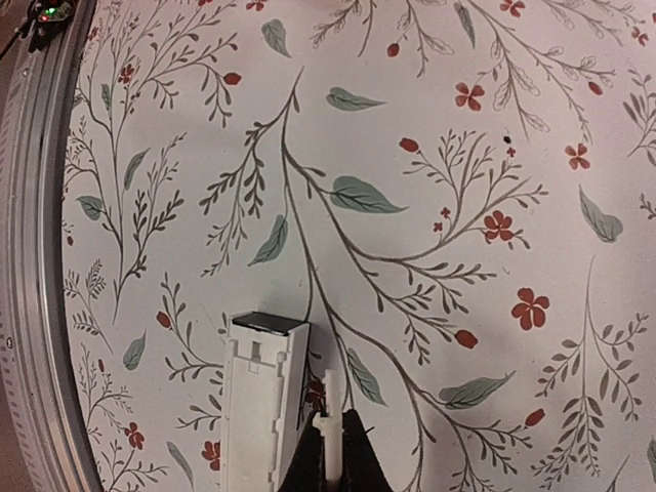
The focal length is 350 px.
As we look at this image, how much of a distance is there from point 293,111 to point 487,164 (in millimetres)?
90

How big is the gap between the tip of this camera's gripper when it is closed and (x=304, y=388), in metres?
0.055

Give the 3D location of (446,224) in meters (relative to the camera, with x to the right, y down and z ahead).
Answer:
(0.047, -0.007, 0.135)

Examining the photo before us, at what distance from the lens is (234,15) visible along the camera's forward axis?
0.565 feet

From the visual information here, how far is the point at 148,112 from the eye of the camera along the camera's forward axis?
0.183 meters

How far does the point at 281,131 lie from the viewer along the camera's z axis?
15.7 centimetres

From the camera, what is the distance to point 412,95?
142mm

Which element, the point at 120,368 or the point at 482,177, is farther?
the point at 120,368

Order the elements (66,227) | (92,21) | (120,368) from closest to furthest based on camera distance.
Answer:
(120,368) < (66,227) < (92,21)

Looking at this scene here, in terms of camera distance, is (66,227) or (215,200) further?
(66,227)

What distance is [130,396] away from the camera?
0.567ft

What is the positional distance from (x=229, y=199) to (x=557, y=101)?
0.159 meters

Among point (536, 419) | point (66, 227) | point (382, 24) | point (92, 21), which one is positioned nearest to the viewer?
point (536, 419)

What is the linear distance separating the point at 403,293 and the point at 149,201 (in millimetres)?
142

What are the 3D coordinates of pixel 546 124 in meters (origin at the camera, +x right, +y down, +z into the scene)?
(0.094, -0.051, 0.125)

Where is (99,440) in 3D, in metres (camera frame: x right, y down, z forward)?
(-0.160, 0.137, 0.181)

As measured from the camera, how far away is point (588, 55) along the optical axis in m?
0.119

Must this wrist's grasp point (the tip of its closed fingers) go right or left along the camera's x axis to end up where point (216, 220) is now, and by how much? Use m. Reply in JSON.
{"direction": "left", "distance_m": 0.056}

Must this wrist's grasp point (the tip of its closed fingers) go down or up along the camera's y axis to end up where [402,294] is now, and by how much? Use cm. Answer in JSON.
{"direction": "up", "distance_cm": 3.2}

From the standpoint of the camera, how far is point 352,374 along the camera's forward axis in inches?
5.52

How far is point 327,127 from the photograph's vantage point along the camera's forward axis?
0.151 metres

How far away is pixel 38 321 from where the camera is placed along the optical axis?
0.205 m

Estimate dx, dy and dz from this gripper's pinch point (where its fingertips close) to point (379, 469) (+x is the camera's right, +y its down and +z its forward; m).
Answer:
(0.009, -0.004, -0.030)

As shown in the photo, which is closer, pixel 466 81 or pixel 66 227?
pixel 466 81

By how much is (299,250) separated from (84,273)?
0.502ft

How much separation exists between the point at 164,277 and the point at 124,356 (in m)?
0.060

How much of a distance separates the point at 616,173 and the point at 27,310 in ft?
1.305
